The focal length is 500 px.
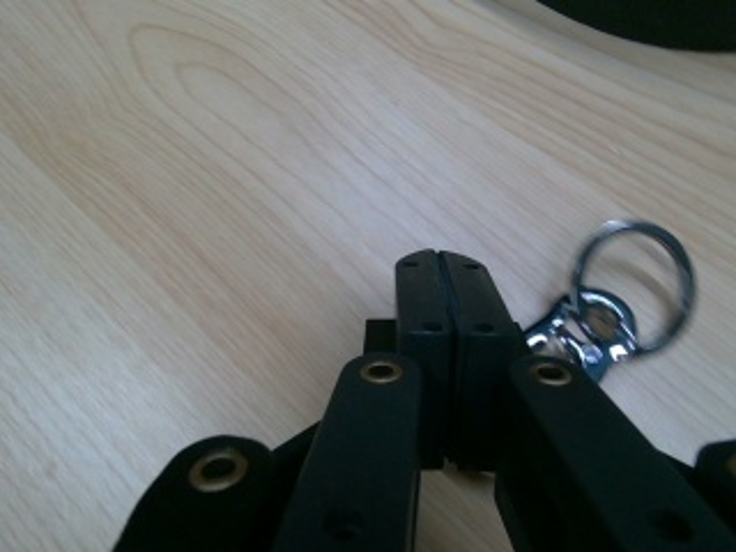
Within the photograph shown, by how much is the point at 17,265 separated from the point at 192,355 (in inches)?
1.90

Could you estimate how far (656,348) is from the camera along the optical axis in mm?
108

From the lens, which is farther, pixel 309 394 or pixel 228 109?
pixel 228 109

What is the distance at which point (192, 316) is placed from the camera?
0.371 feet

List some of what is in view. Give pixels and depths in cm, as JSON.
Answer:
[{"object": "clasp", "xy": [601, 316], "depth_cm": 11.1}]

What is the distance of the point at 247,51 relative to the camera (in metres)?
0.145

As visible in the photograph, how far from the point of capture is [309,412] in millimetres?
104

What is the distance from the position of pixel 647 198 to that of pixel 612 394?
5.2 cm

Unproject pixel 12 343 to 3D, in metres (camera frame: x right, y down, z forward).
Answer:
(-0.076, 0.015, 0.111)

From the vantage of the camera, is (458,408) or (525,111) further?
(525,111)

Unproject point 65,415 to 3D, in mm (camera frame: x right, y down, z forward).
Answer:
(-62, 28, 105)

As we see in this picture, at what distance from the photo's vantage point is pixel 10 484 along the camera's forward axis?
0.327 ft

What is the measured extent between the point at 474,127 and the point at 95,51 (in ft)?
0.362

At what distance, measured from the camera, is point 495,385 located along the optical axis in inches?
3.00

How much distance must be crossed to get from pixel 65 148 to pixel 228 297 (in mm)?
63

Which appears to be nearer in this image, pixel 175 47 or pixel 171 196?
pixel 171 196

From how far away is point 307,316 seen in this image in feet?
0.369

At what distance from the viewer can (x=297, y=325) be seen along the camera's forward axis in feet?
0.366
